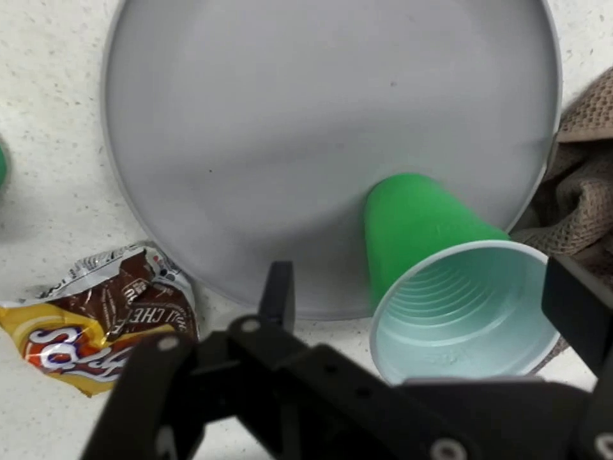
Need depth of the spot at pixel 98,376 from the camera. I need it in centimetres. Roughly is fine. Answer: 34
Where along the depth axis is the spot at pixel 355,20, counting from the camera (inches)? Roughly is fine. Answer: 10
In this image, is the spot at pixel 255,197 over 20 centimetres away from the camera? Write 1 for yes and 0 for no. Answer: 1
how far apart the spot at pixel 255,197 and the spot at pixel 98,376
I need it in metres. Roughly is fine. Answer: 0.18
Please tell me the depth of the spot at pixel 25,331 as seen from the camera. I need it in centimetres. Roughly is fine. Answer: 29
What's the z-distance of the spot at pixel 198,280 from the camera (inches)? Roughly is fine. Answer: 12
